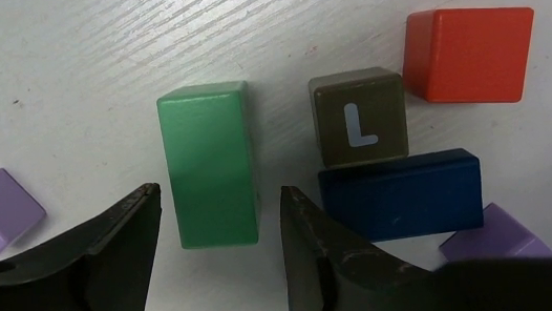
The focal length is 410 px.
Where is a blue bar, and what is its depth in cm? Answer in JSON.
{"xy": [401, 194], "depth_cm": 16.0}
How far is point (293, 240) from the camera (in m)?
0.113
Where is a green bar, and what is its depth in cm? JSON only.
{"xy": [207, 165], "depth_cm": 14.8}
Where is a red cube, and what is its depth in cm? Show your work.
Position in the image: (467, 55)
Endpoints: (468, 8), (468, 102)
Apparent size = 102 − 8 = 94 px
True size ≈ 2.9 cm
Depth = focal length × true size ÷ apparent size = 410 × 2.9 ÷ 94 = 12.6 cm
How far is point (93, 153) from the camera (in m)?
0.183
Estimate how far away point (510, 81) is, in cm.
13.1
